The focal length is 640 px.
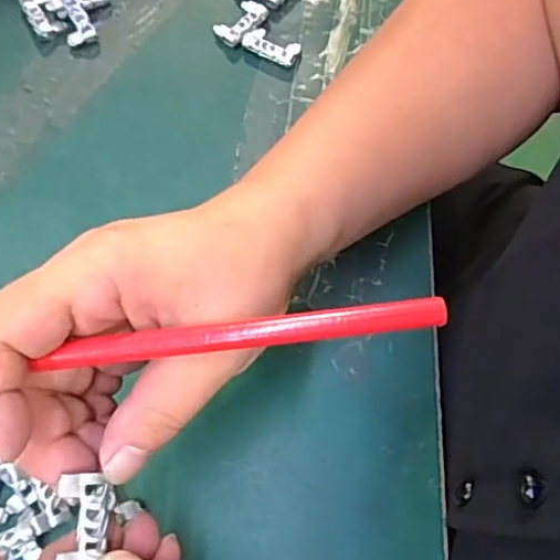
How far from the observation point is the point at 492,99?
27.4 centimetres

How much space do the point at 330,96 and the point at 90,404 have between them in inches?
6.19

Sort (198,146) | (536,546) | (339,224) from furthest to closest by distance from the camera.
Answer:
(198,146), (339,224), (536,546)

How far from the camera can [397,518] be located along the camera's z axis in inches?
10.61

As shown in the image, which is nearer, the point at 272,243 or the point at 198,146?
the point at 272,243

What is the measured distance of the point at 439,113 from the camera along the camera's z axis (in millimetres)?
268

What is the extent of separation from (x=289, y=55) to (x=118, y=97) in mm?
95

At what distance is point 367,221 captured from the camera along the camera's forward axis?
266 mm

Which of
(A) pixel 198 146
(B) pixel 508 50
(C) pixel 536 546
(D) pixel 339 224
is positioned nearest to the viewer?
(C) pixel 536 546

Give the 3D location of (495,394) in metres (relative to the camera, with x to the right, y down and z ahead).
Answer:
(0.081, 0.043, 0.234)

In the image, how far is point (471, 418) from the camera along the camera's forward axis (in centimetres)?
25.1

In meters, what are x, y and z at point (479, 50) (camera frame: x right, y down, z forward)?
(0.088, -0.101, 0.273)

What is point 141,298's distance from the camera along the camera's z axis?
205 millimetres

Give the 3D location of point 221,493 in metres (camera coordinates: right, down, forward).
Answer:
(-0.024, 0.091, 0.277)

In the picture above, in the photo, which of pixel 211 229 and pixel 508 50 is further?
pixel 508 50

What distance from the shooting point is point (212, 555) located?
0.883 ft

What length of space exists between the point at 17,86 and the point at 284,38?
146 mm

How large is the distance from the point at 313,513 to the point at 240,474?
1.39 inches

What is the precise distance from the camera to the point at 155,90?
350 mm

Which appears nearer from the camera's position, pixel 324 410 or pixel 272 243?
pixel 272 243

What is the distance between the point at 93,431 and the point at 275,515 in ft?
0.298

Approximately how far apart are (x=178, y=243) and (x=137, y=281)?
0.018 m

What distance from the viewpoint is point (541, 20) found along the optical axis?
0.279 meters
